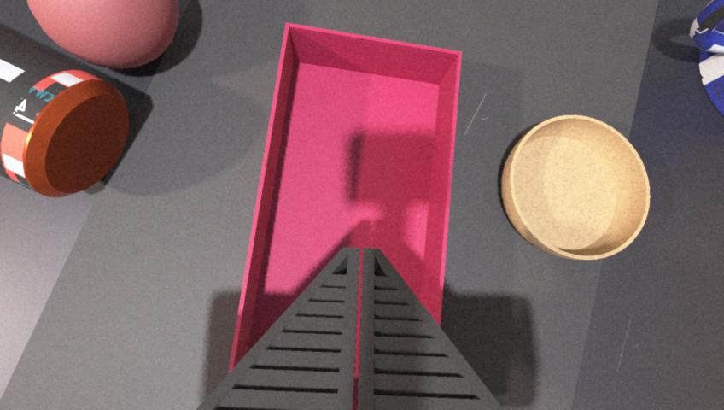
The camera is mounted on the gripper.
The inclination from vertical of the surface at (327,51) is 0 deg.
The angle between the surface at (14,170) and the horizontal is 54 deg.
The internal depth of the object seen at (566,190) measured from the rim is 1.7 cm.
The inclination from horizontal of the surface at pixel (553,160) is 0 deg.
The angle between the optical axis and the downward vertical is 11 deg.
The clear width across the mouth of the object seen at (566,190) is 6.7 cm.
